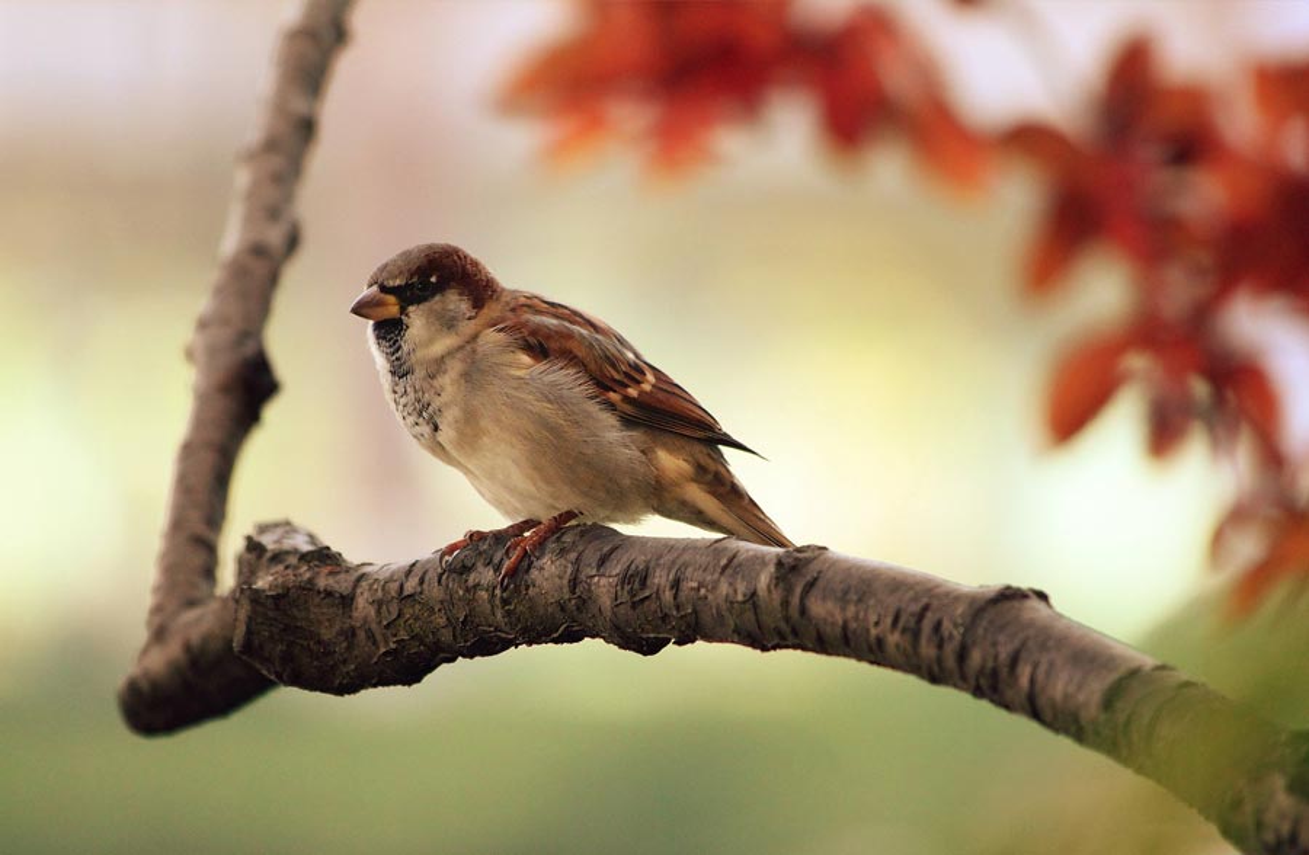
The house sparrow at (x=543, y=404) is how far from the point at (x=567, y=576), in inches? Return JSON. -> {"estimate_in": 5.3}
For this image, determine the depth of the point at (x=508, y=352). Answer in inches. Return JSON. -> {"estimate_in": 24.5}
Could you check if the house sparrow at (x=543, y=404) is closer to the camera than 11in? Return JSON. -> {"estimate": false}
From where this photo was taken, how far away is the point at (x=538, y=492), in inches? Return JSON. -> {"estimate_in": 23.7}
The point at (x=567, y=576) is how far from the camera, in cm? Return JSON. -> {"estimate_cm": 48.7}
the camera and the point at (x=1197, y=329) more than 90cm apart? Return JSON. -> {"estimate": false}
